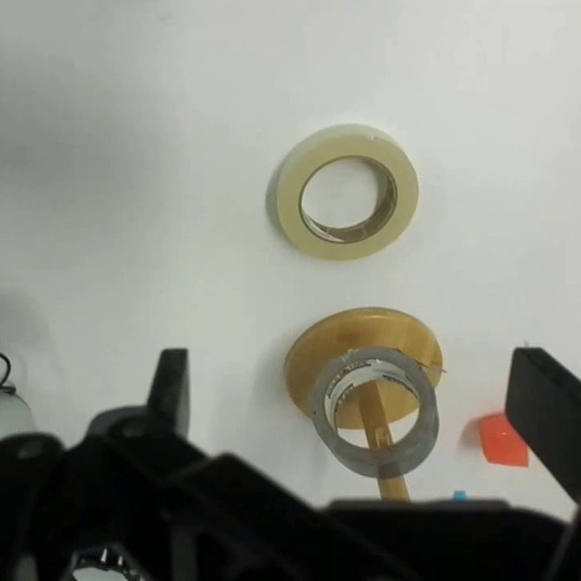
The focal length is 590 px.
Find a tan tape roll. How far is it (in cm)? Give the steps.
Pixel: (343, 142)
Edges: (276, 192), (417, 192)
Span in the image = 417 - 276 = 141 px
Real span ≈ 11.7 cm
Distance = focal length * real span / span in the image = 590 * 11.7 / 141 = 49.0 cm
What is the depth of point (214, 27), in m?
0.440
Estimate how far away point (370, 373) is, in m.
0.534
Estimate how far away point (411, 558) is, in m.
0.085
